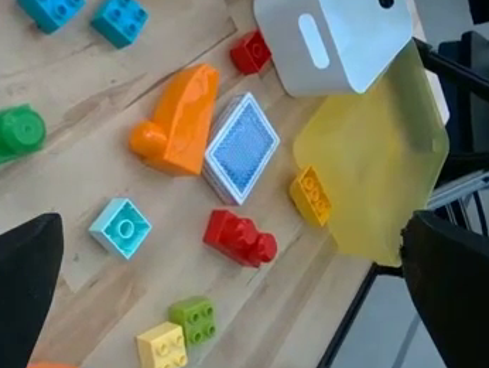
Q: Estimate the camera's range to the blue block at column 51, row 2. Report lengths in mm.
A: Around 311 millimetres
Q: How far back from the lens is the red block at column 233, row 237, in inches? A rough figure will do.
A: Around 16 inches
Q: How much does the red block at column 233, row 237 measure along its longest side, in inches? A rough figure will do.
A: Around 3 inches
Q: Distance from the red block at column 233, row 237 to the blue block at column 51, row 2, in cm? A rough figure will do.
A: Around 24 centimetres
